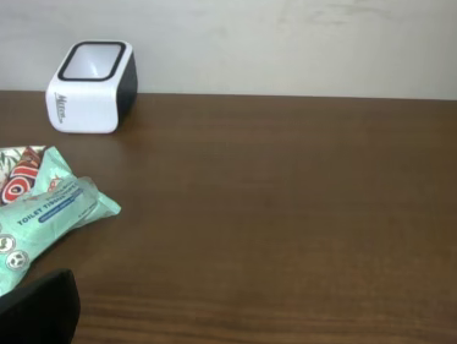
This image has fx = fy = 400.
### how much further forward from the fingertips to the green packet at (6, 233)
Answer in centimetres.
About 16 centimetres

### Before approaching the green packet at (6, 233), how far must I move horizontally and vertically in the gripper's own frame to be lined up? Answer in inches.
8 inches to the left and 4 inches down

